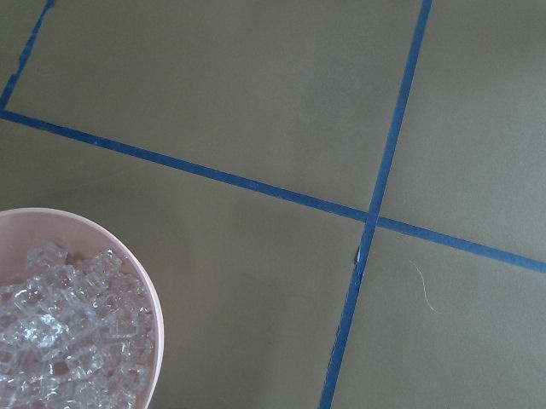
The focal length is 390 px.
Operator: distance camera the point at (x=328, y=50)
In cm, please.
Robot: About 42.2 cm.
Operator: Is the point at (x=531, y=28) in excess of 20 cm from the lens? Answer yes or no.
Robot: Yes.
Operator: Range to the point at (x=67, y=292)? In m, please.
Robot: About 0.326 m.
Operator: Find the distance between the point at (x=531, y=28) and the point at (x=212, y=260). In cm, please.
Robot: About 41.9 cm.
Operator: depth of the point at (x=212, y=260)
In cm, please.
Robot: About 37.8 cm.
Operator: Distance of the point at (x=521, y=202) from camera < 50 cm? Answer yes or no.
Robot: Yes.
